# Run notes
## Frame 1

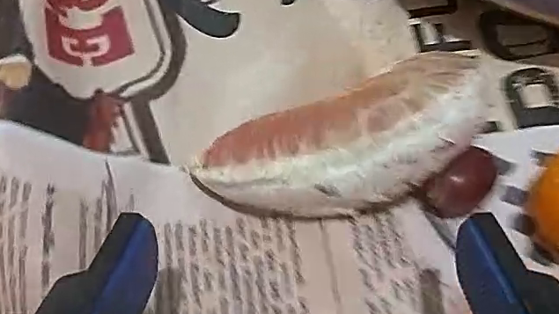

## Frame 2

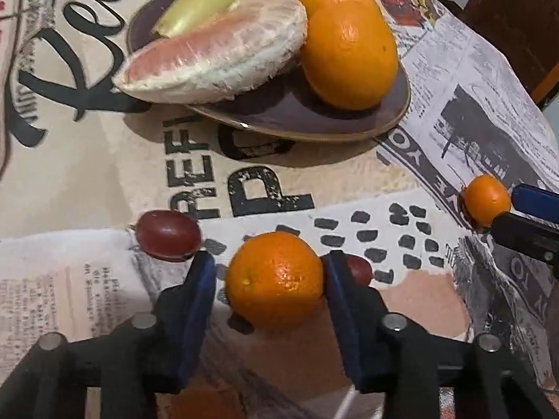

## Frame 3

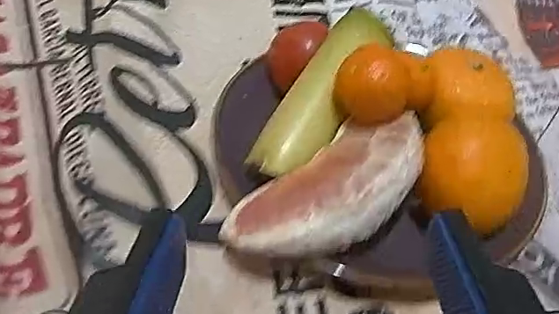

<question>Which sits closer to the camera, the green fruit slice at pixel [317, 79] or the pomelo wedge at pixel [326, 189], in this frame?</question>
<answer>pomelo wedge</answer>
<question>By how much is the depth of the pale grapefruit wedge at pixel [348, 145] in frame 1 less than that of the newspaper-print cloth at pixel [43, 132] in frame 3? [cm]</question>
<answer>14.2</answer>
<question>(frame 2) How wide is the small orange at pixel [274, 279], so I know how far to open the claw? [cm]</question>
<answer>3.6</answer>
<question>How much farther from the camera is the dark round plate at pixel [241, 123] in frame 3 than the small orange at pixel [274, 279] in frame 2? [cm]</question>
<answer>19.4</answer>
